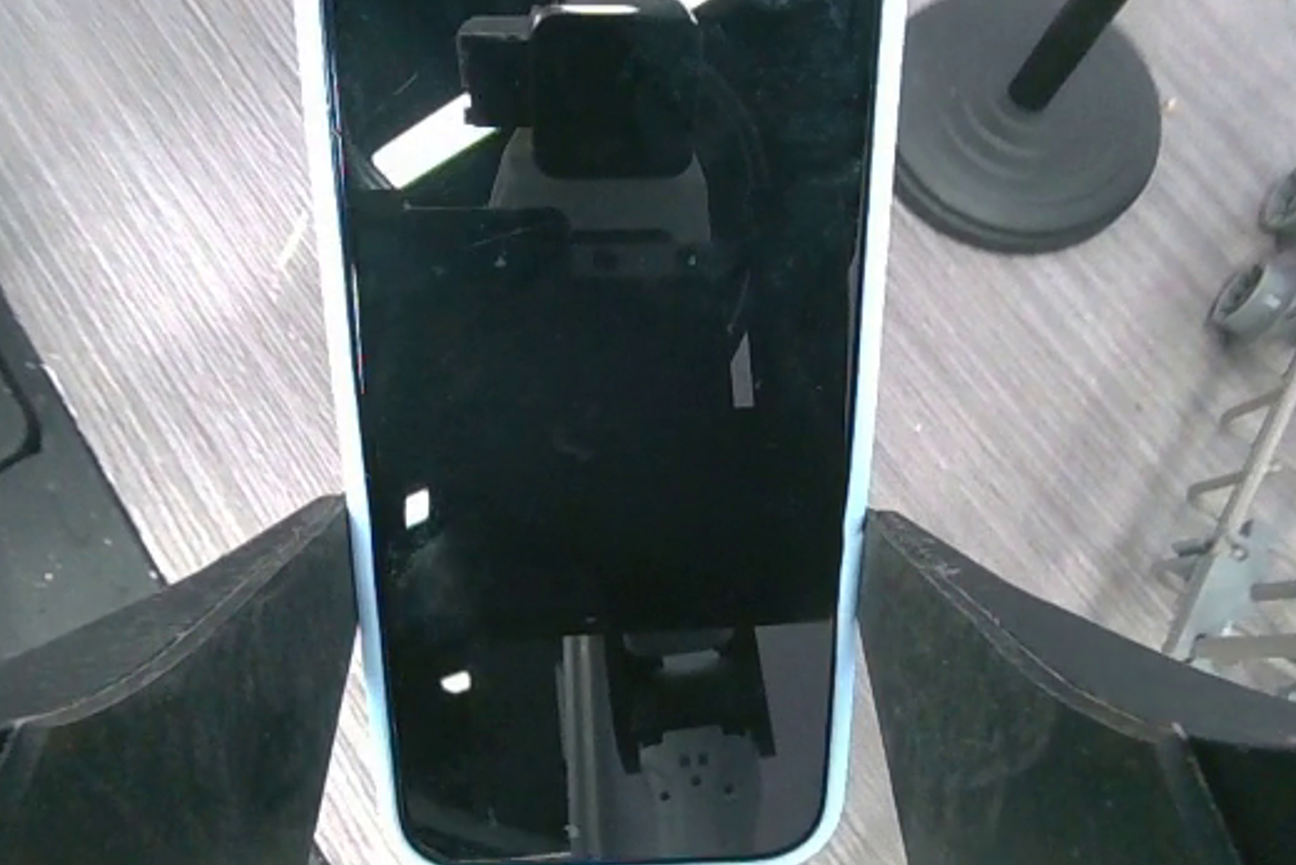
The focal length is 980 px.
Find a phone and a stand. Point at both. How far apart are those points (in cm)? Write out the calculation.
Phone: at (601, 76), depth: about 11.9 cm
Stand: at (1023, 150), depth: about 36.2 cm
Gap across the image: about 16.2 cm
Depth gap = 36.2 - 11.9 = 24.3 cm
Distance = sqrt(gap across the image^2 + depth gap^2) = sqrt(16.2^2 + 24.3^2) = 29.2 cm
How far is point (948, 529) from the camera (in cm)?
34.5
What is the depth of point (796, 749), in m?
0.149
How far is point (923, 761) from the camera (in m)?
0.113
